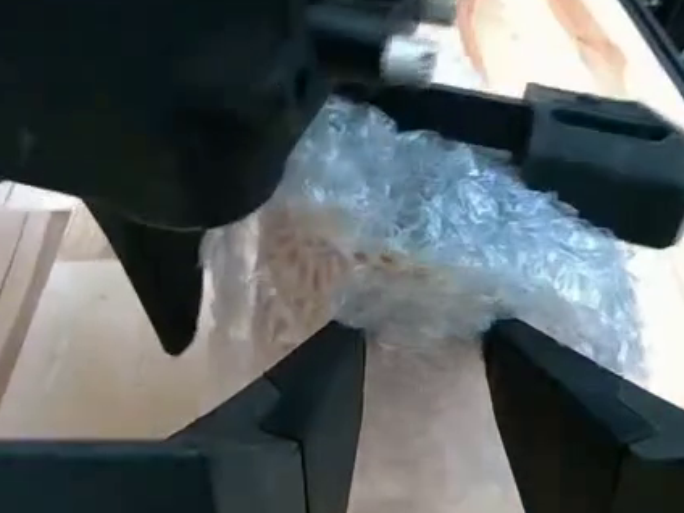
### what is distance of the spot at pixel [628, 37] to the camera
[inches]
15.0 inches

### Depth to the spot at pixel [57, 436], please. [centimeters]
20.0 centimeters

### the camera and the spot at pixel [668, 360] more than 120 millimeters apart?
yes

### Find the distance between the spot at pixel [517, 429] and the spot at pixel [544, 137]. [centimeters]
5.2 centimeters

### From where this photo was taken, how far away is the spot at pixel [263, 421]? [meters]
0.063 meters

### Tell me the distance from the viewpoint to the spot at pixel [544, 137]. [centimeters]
9.3 centimeters

